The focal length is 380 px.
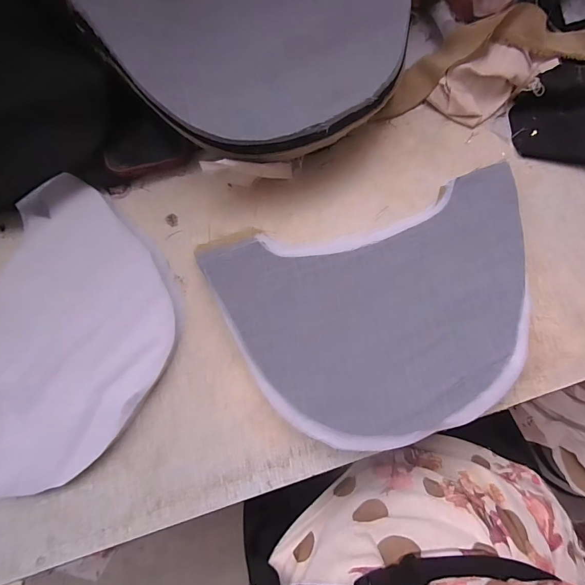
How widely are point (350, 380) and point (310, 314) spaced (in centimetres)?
6.7

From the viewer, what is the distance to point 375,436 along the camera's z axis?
1.047ft

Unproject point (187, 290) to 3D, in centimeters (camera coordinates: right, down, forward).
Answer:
(-9.8, -0.3, 38.4)

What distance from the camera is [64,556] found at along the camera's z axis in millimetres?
361

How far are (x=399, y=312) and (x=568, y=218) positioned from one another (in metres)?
0.210

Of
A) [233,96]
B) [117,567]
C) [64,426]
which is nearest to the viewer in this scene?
[233,96]

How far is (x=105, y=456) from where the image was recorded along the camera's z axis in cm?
36.6

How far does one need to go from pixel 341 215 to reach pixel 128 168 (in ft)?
0.701

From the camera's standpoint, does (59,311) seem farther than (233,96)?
Yes

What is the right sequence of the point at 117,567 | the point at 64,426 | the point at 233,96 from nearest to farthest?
the point at 233,96 → the point at 64,426 → the point at 117,567

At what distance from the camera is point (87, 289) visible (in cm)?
38.2

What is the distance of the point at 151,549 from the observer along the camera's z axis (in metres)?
0.745

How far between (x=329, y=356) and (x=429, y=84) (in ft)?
0.984

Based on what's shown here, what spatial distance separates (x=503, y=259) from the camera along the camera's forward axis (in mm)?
327

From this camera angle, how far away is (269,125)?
0.318 metres

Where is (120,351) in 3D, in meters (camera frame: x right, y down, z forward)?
(-0.152, 0.052, 0.368)

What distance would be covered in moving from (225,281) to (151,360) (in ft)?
0.325

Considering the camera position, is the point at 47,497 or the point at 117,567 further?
the point at 117,567

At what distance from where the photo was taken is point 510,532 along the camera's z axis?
0.331m

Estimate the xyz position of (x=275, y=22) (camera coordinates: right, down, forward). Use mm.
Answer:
(-13, -240, 329)

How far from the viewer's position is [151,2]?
1.089 feet

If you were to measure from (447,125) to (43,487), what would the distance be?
1.684 ft
